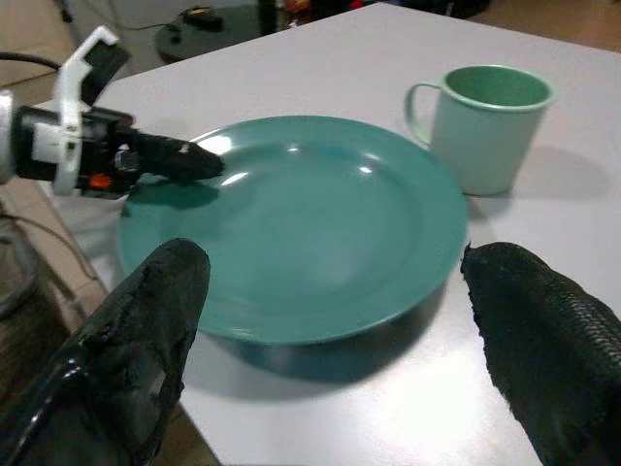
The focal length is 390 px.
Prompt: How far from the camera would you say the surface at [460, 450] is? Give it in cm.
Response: about 18.2 centimetres

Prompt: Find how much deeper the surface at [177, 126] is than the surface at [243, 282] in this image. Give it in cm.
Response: about 17.3 centimetres

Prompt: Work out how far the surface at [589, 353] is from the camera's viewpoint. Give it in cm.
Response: about 6.2 centimetres

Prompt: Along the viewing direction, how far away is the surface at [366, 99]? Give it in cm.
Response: about 44.4 centimetres

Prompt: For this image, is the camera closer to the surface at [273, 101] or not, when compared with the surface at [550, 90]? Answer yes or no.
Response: no

